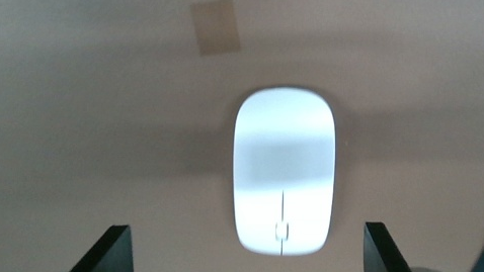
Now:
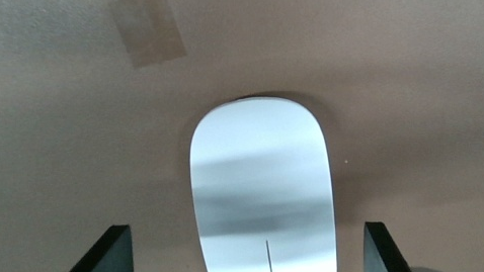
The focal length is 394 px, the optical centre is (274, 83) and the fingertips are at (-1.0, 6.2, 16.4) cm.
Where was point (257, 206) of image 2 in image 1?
[280, 166]
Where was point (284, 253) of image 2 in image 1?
[294, 202]
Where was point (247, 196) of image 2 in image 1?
[273, 160]
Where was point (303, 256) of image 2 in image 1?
[307, 206]
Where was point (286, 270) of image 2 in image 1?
[293, 215]
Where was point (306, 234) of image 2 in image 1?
[312, 190]
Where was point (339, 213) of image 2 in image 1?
[337, 180]
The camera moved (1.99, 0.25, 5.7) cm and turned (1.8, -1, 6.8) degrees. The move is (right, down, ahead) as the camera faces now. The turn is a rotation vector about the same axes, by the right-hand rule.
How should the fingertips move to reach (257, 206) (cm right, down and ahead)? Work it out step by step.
Same point in image 1: (280, 166)
Lens distortion: small
Corrected for the turn = (280, 166) rotated by (-1.8, 1, -6.8) degrees = (298, 177)
Shift in x = 298 - 257 = 41 px
Pixels from centre = 298 - 274 = 24 px
Depth = (focal length × move right - pixels from centre × move ahead) / shift = (394 × 1.99 - 24 × 5.7) / 41 = (784.06 - 136.8) / 41 = 647.26 / 41 = 15.8 cm
Right of the camera = (x - centre x) × depth / focal length = (257 - 274) × 15.8 / 394 = -0.7 cm
Down from the camera = (y - centre y) × depth / focal length = (206 - 83) × 15.8 / 394 = 4.9 cm
Offset = (right, down, depth) - fingertips = (-0.7, 4.9, 15.8) - (-1.0, 6.2, 16.4) = (0.3, -1.3, -0.6) cm
Would closing now pinch that exact spot? maybe
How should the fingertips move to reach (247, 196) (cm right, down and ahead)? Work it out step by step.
Same point in image 1: (273, 160)
Lens distortion: small
Corrected for the turn = (273, 160) rotated by (-1.8, 1, -6.8) degrees = (290, 172)
Shift in x = 290 - 247 = 43 px
Pixels from centre = 290 - 274 = 16 px
Depth = (focal length × move right - pixels from centre × move ahead) / shift = (394 × 1.99 - 16 × 5.7) / 43 = (784.06 - 91.2) / 43 = 692.86 / 43 = 16.1 cm
Right of the camera = (x - centre x) × depth / focal length = (247 - 274) × 16.1 / 394 = -1.1 cm
Down from the camera = (y - centre y) × depth / focal length = (196 - 83) × 16.1 / 394 = 4.6 cm
Offset = (right, down, depth) - fingertips = (-1.1, 4.6, 16.1) - (-1.0, 6.2, 16.4) = (-0.1, -1.6, -0.3) cm
Would closing now pinch that exact spot? maybe
